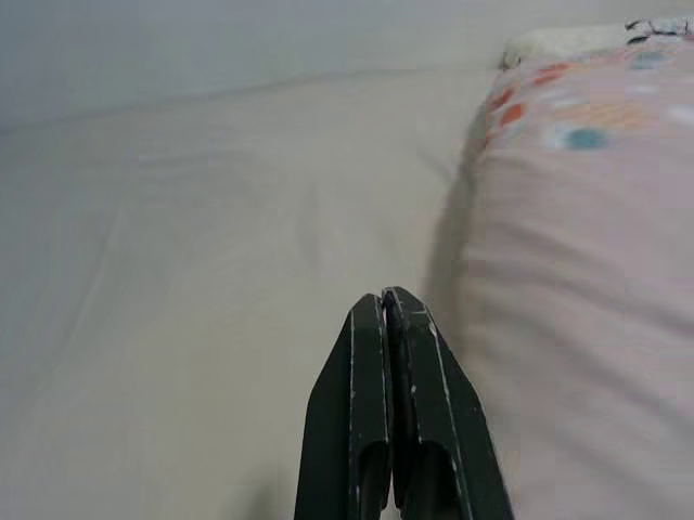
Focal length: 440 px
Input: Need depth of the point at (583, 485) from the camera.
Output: Roughly 15.6 centimetres
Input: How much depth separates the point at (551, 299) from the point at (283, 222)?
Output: Roughly 26.1 centimetres
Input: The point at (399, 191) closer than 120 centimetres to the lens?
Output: Yes
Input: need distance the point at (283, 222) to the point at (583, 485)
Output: Roughly 38.4 centimetres
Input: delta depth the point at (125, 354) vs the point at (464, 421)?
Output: Roughly 30.0 centimetres
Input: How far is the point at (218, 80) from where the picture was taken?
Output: Roughly 84.8 centimetres
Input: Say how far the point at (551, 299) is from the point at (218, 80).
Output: Roughly 80.6 centimetres
